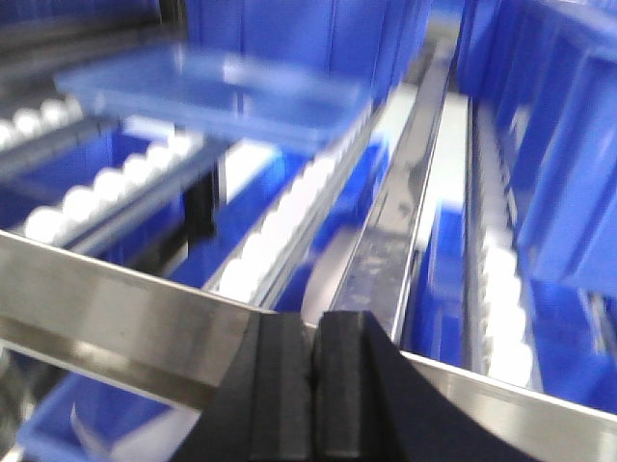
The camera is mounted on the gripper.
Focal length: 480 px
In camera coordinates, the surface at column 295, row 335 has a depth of 10.4 cm.
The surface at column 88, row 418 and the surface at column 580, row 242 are 73.1 cm apart.
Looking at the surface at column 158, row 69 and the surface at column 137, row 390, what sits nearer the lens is the surface at column 137, row 390.
